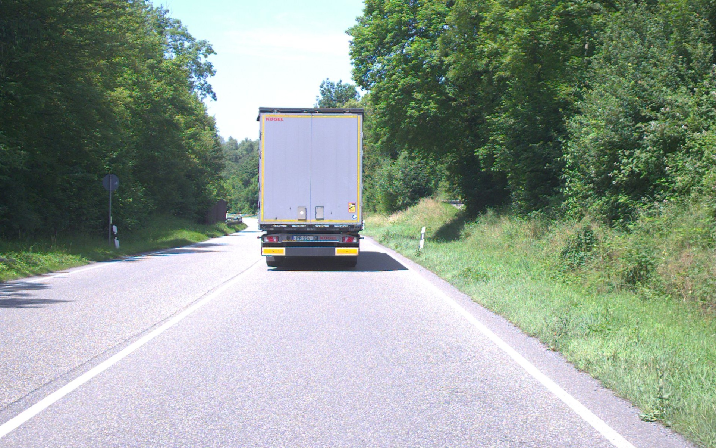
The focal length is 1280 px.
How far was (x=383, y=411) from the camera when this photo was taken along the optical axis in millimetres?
9833

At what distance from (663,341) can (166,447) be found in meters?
7.31

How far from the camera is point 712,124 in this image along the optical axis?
2636cm

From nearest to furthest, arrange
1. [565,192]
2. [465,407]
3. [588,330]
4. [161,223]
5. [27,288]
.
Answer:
[465,407]
[588,330]
[27,288]
[565,192]
[161,223]

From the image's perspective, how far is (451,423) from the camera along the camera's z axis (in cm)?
931

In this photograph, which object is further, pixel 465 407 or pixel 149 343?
pixel 149 343

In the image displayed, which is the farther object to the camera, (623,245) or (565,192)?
(565,192)

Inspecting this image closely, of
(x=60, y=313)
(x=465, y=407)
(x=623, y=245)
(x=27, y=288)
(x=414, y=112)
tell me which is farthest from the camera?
(x=414, y=112)

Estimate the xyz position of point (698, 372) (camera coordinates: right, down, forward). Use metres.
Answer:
(2.88, 1.27, 10.73)

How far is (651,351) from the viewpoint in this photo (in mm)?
12421

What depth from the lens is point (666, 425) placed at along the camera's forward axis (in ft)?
29.8

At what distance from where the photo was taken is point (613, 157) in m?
31.9

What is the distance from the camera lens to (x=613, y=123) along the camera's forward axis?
31457 millimetres

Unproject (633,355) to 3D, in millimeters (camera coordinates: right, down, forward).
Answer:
(2714, 1316, 12484)

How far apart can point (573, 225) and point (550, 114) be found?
24.3 ft

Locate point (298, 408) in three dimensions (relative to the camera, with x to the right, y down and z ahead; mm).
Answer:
(-442, 1456, 9922)

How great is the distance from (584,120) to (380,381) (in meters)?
26.2

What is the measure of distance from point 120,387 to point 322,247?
22.6m

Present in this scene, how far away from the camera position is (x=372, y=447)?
833cm

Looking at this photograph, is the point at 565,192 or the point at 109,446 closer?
the point at 109,446

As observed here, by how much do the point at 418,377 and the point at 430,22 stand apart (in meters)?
44.5

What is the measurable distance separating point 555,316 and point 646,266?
7.84m

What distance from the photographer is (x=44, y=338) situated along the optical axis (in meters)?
15.1
